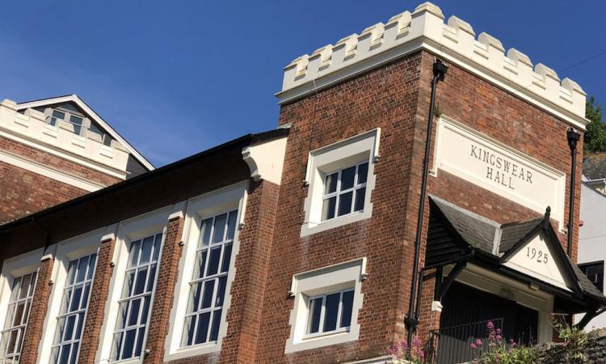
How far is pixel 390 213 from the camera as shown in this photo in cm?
2155

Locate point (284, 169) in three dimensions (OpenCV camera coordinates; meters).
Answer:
(-0.41, -0.27, 24.39)

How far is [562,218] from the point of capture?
24188mm

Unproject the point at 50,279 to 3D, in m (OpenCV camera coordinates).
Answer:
(-6.60, 2.54, 29.84)

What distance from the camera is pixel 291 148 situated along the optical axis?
24.5 meters

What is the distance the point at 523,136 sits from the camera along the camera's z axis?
78.4ft

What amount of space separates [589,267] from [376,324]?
14.2m

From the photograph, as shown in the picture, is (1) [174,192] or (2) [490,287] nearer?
(2) [490,287]

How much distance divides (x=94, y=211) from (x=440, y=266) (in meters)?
11.6

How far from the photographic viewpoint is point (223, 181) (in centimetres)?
2522

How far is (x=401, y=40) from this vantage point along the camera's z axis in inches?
902

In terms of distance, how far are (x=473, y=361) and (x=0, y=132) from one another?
819 inches

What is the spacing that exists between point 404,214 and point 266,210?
3.80m

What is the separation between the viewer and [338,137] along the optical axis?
924 inches

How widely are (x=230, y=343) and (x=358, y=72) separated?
615 cm

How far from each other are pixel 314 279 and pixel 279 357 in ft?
5.50

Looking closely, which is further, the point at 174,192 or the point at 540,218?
the point at 174,192

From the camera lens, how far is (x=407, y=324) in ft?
67.2

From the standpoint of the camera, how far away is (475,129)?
75.7ft

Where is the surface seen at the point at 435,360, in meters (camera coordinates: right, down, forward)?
(2.34, 3.15, 20.20)
